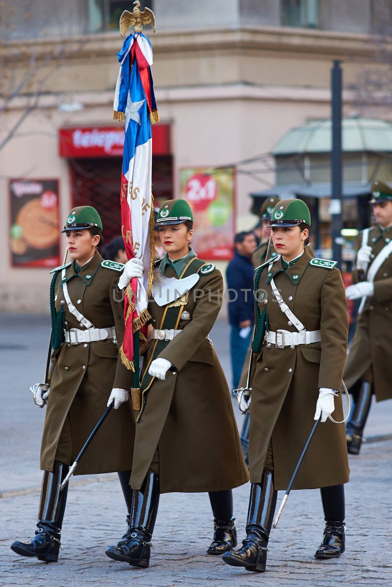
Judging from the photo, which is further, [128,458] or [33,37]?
[33,37]

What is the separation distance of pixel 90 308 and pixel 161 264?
0.48 meters

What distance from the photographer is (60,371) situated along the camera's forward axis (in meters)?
12.0

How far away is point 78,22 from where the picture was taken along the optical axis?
157 ft

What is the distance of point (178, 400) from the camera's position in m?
11.3

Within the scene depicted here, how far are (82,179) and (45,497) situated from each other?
37.4m

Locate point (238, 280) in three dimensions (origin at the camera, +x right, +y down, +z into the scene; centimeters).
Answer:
(45, -14, 2214)

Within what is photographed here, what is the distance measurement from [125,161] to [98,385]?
1.33m

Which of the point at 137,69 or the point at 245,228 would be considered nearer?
the point at 137,69

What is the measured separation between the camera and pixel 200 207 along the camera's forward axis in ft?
150

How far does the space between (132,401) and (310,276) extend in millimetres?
1217

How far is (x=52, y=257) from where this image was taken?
161ft

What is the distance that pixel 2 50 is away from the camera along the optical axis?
153 ft

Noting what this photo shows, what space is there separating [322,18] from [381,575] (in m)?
38.2

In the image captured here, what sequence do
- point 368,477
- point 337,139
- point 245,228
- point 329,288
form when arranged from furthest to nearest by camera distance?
point 245,228
point 337,139
point 368,477
point 329,288

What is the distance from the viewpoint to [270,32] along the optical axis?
1769 inches

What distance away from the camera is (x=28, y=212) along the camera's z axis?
4941 cm

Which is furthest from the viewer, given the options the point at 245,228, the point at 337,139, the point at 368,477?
the point at 245,228

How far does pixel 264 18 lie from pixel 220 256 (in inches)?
210

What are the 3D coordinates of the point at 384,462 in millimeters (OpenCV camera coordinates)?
(1594, 1428, 17484)

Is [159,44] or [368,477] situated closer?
[368,477]

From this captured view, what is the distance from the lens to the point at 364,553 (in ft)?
37.4

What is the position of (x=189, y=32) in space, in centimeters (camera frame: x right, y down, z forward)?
(-15, -568, 4487)
